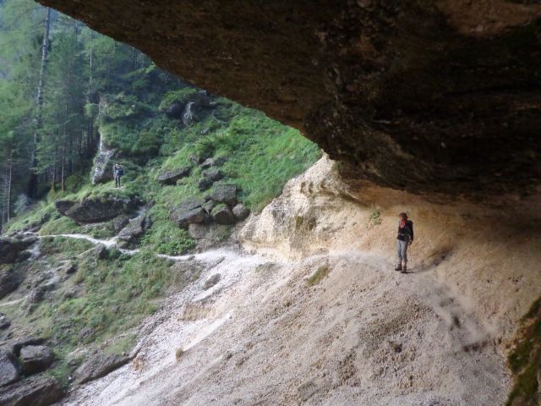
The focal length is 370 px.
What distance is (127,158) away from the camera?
26516 mm

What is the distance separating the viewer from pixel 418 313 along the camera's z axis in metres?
6.49

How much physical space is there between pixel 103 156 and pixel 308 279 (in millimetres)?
22048

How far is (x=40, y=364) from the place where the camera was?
1376 cm

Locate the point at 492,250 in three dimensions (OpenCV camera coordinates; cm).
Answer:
(399, 86, 663)

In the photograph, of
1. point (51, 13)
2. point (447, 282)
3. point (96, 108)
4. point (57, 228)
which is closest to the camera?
point (447, 282)

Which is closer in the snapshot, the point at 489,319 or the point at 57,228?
the point at 489,319

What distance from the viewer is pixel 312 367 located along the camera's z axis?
21.9 ft

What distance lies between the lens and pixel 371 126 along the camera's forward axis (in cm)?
480

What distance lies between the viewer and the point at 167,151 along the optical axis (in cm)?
2684

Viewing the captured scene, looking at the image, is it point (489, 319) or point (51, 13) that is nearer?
point (489, 319)

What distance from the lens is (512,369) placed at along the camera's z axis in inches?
195

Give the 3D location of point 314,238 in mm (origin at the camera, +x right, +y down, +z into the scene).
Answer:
(1381, 1140, 11688)

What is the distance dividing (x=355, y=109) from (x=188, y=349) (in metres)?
8.75

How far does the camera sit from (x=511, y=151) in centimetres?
463

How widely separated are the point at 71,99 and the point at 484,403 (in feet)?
110

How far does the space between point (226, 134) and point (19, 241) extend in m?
13.3

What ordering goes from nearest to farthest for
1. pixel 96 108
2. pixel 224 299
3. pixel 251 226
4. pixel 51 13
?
pixel 224 299 → pixel 251 226 → pixel 96 108 → pixel 51 13

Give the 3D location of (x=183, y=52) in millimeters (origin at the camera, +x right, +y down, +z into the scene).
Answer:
(-1100, -1887, 4633)

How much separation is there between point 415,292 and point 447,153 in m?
3.20

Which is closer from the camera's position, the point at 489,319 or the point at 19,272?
the point at 489,319

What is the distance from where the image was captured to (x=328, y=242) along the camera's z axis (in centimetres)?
1109

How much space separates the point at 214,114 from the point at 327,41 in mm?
25929
